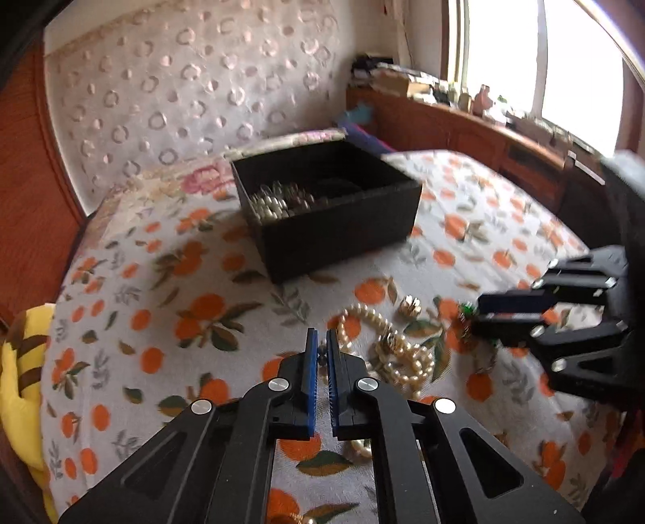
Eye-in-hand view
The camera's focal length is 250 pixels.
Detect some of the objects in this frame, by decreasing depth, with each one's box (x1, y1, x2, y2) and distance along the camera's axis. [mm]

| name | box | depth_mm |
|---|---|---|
| wooden cabinet | [347, 88, 566, 211] | 1440 |
| silver beaded jewelry | [250, 181, 315, 224] | 211 |
| black box | [233, 141, 422, 283] | 163 |

